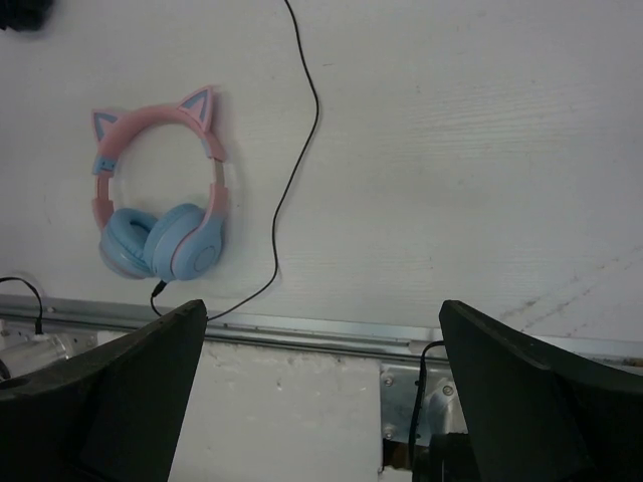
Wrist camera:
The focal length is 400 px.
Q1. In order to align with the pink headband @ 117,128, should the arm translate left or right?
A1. Left

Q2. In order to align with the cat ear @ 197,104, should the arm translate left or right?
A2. Left

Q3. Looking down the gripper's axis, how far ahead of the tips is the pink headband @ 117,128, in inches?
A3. 13.5 in

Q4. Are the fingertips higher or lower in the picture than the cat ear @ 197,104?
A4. Lower

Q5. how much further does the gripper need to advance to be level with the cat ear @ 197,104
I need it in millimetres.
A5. 333 mm

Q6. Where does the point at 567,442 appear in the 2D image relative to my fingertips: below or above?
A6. Below

